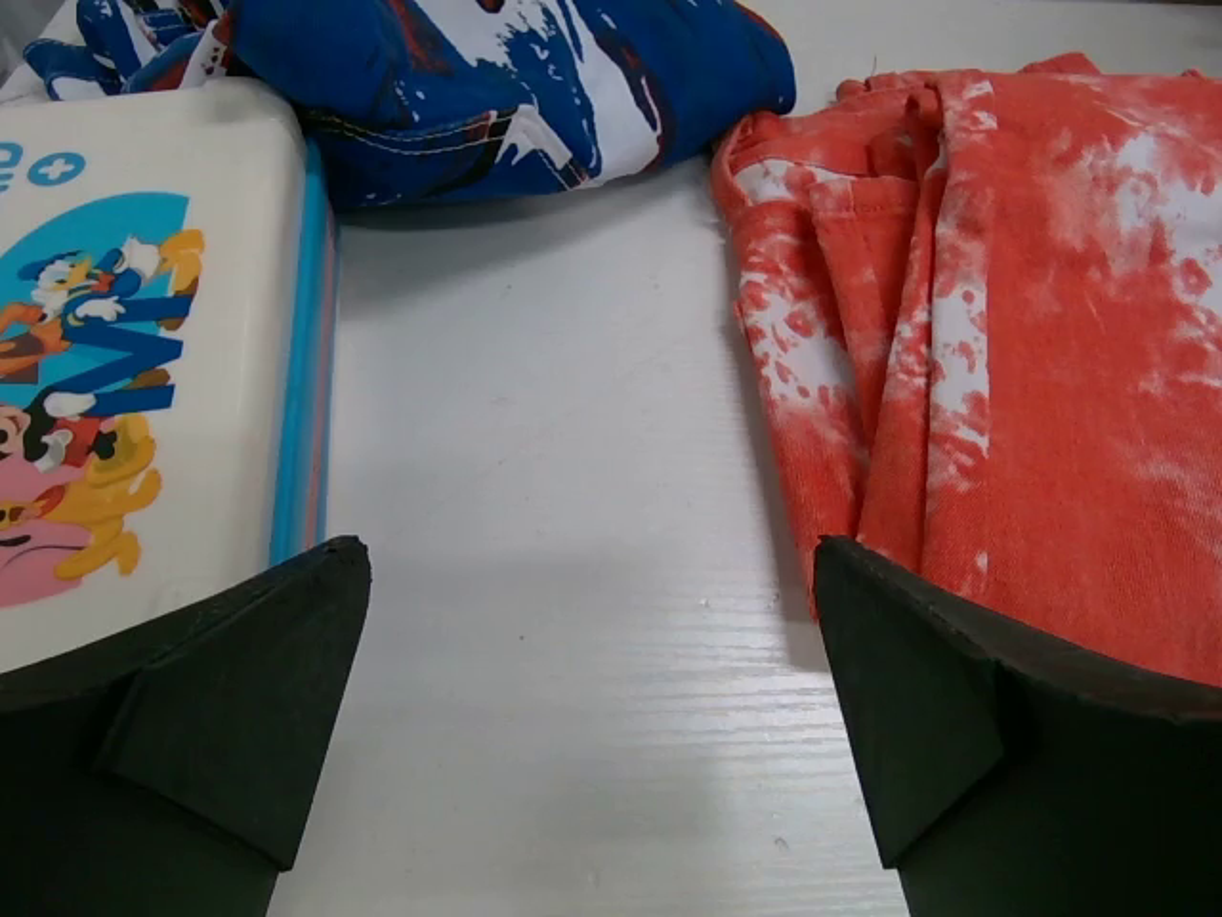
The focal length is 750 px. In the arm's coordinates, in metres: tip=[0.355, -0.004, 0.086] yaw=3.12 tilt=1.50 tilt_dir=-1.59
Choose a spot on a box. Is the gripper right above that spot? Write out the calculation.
Box: pixel (132, 344)
Where the gripper would land: (587, 680)
Offset right in the picture ≈ -0.109 m
Offset up in the picture ≈ 0.053 m
Picture right, in the arm's axes = (cos(yaw), sin(yaw)) = (cos(3.12), sin(3.12)) = (-1.000, 0.022)
Picture up, in the arm's axes = (-sin(yaw), cos(yaw)) = (-0.022, -1.000)
Move = offset right * picture right + offset up * picture up = -0.109 * (-1.000, 0.022) + 0.053 * (-0.022, -1.000) = (0.108, -0.055) m
Target = tip + move = (0.355, -0.004) + (0.108, -0.055) = (0.463, -0.059) m
Distance to move = sqrt(0.108^2 + (-0.055)^2) = 0.121 m
Lined up (within 0.02 m)? 0.121 >= 0.02, so no
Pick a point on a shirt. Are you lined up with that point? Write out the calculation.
Shirt: pixel (1032, 325)
Where the gripper would land: (587, 680)
Offset right in the picture ≈ 0.143 m
Offset up in the picture ≈ 0.104 m
Picture right, in the arm's axes = (cos(yaw), sin(yaw)) = (cos(3.12), sin(3.12)) = (-1.000, 0.022)
Picture up, in the arm's axes = (-sin(yaw), cos(yaw)) = (-0.022, -1.000)
Move = offset right * picture right + offset up * picture up = 0.143 * (-1.000, 0.022) + 0.104 * (-0.022, -1.000) = (-0.145, -0.101) m
Target = tip + move = (0.355, -0.004) + (-0.145, -0.101) = (0.210, -0.105) m
Distance to move = sqrt((-0.145)^2 + (-0.101)^2) = 0.177 m
Lined up (within 0.02 m)? 0.177 >= 0.02, so no
